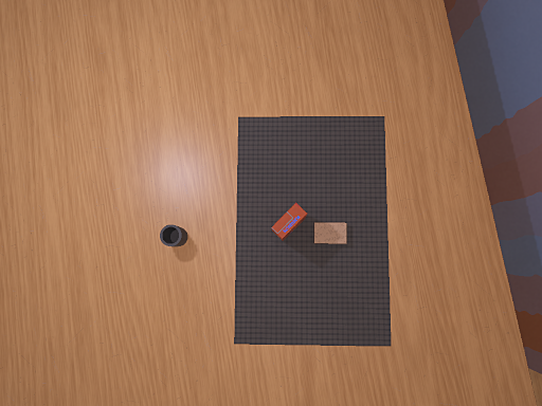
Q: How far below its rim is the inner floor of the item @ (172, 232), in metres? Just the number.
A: 0.05
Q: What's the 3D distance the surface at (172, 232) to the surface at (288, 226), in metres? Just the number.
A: 0.24
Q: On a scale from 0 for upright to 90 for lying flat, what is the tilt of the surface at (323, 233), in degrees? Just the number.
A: 90
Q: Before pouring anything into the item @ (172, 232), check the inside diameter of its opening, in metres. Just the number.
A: 0.03
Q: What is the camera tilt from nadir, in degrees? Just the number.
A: 8
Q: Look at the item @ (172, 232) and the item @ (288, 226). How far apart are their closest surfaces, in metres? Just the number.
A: 0.16
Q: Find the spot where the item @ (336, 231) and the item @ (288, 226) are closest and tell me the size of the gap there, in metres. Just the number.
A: 0.02
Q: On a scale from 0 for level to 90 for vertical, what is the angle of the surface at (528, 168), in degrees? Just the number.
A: 90
